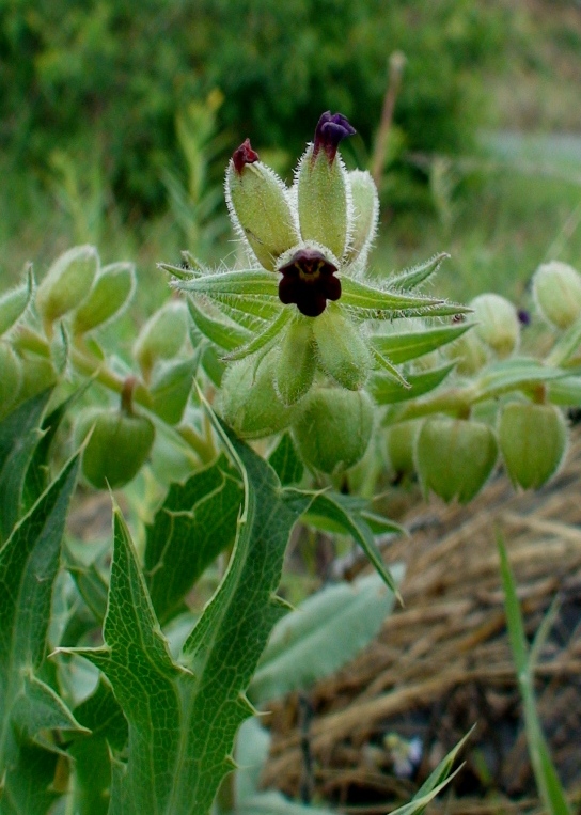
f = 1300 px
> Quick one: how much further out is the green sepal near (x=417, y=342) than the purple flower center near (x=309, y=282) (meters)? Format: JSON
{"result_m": 0.032}
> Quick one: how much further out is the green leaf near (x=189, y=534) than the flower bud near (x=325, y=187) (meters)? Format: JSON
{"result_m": 0.043}
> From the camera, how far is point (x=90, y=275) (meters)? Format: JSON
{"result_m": 0.269}
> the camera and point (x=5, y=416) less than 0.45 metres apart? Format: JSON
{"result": true}
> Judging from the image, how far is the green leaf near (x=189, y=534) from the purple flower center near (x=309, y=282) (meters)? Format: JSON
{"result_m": 0.075}
